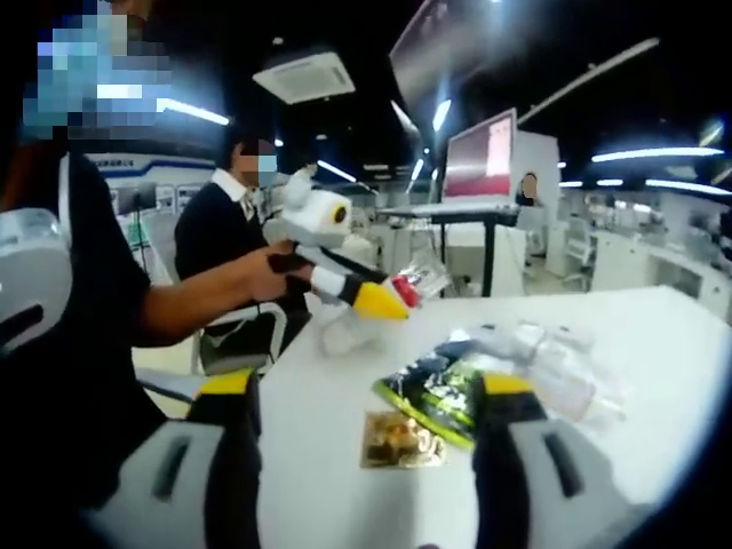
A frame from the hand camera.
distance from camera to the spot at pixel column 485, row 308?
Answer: ~15.5 inches.
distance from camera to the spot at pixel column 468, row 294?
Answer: ~78.9 inches.
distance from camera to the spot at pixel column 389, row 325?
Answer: ~14.2 inches.
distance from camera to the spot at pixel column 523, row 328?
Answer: ~9.9 inches.
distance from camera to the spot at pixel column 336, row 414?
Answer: ~7.5 inches.
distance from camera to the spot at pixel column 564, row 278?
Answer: ~100.9 inches.
